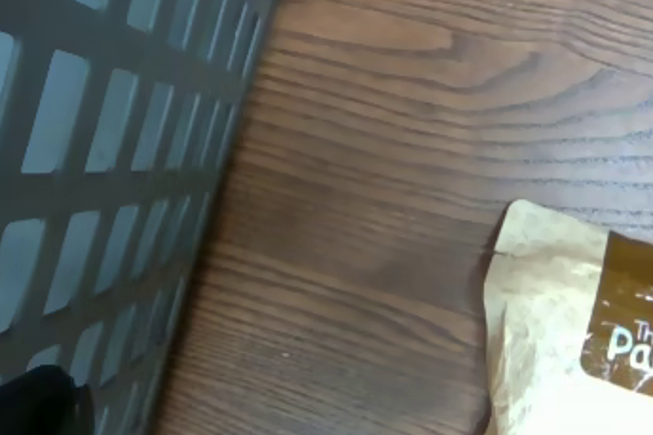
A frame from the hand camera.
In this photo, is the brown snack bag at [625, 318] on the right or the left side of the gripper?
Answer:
right
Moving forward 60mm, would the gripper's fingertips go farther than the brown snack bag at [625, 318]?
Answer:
no
